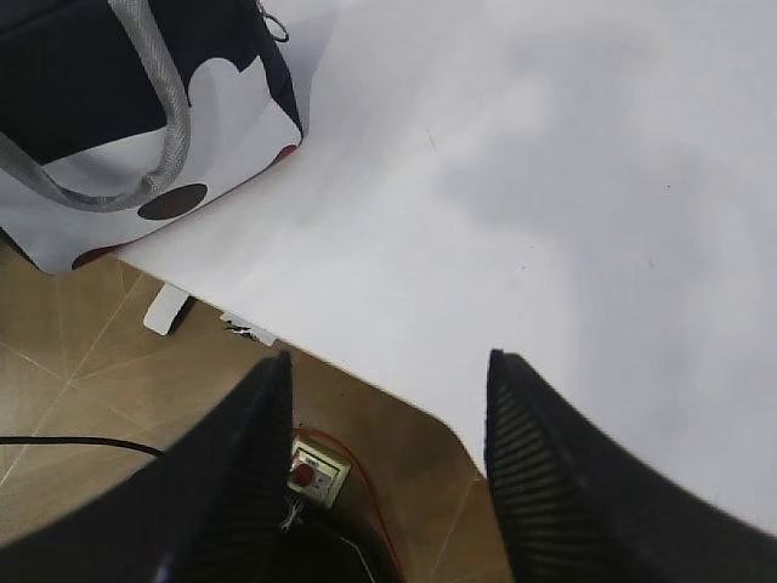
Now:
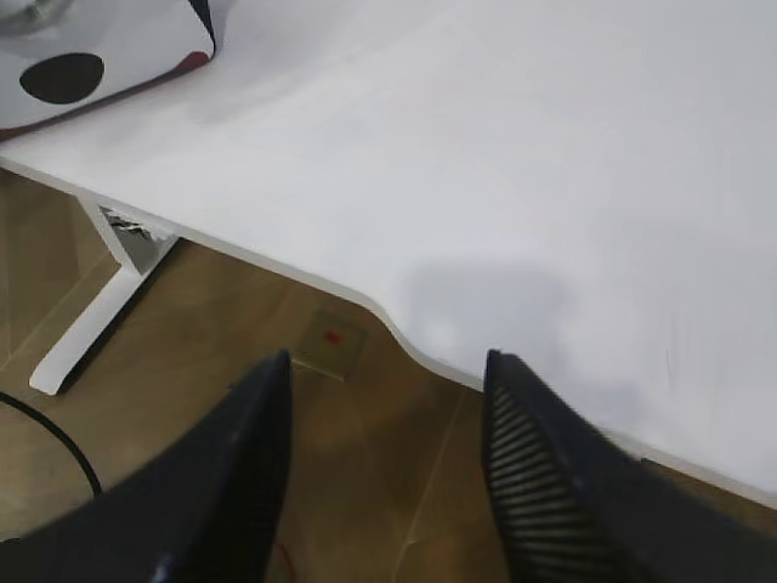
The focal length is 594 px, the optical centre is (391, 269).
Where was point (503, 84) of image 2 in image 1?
[581, 173]
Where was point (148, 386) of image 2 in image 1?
hidden
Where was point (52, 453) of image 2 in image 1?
[169, 384]
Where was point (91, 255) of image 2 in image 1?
hidden
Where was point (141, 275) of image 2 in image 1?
hidden
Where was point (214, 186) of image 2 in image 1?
[309, 298]
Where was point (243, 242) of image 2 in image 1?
[337, 360]
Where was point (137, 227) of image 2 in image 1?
[246, 331]
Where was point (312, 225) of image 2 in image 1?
[396, 343]
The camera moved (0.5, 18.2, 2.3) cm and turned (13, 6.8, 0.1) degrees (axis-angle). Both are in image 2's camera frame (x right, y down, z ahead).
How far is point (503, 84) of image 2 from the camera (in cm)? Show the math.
Same point in image 1: (581, 173)
Lens distortion: small
Without the rotation = (581, 173) rotated by (-13, -6.8, -0.1) degrees = (504, 309)
Disparity in y = 309 − 84 = 225 px
Pixels from centre = 309 − 269 = 40 px
Depth = (focal length × move down − pixels from centre × move ahead) / disparity = (594 × 18.2 − 40 × 2.3) / 225 = (10810.8 − 92) / 225 = 10718.8 / 225 = 47.6 cm
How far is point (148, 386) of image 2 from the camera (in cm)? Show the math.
Same point in image 1: hidden, so can't triangulate
Estimated depth ≈ 121.7 cm
